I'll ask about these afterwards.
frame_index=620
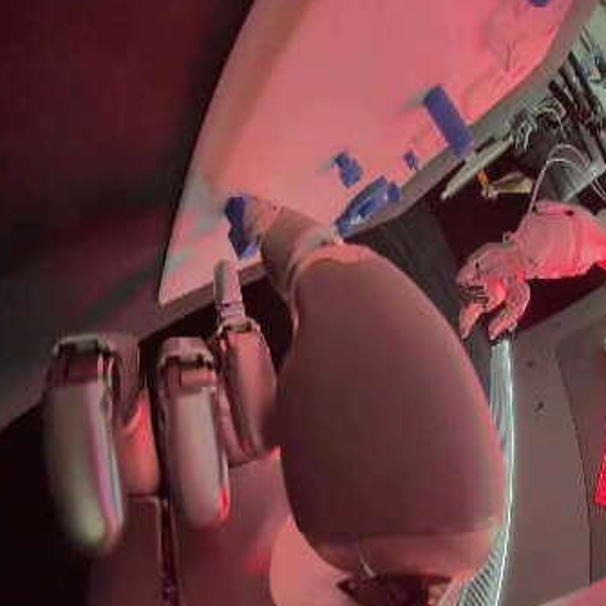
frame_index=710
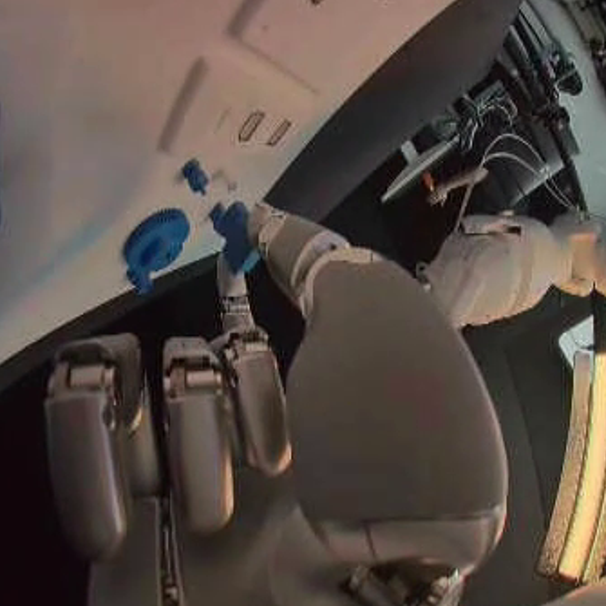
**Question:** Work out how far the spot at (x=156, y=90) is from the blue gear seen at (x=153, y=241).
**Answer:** Close to 0.110 metres.

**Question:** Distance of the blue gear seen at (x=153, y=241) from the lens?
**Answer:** 0.174 metres.

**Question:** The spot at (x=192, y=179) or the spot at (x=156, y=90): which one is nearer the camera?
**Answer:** Looks like the spot at (x=156, y=90).

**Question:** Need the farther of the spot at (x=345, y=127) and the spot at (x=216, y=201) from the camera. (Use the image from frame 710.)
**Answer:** The spot at (x=345, y=127) is the more distant one.

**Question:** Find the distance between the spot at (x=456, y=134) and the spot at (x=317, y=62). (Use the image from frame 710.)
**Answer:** About 1.484 metres.

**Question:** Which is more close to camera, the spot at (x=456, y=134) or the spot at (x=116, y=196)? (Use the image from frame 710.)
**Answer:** The spot at (x=116, y=196) sits closer.

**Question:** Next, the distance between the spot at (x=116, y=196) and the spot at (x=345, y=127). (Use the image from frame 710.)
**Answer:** Close to 0.252 metres.

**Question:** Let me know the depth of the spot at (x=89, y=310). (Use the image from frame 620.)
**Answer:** Approximately 0.115 metres.

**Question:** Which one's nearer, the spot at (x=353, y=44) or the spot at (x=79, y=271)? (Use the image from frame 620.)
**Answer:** That would be the spot at (x=353, y=44).

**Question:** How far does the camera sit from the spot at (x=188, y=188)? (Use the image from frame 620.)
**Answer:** It's about 0.098 metres away.

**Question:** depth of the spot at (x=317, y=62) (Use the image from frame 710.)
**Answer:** Estimated at 0.138 metres.

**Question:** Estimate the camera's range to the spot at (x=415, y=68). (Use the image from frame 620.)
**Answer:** Around 0.092 metres.

